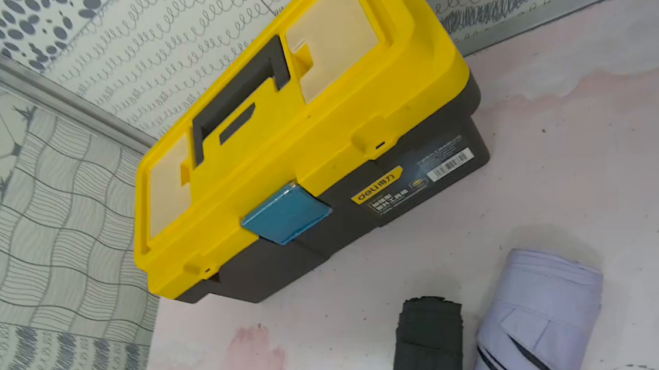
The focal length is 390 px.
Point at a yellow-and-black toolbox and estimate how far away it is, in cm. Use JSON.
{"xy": [330, 130], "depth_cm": 30.0}
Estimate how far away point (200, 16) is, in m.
0.48
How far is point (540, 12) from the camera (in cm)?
40.8
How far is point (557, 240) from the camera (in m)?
0.33
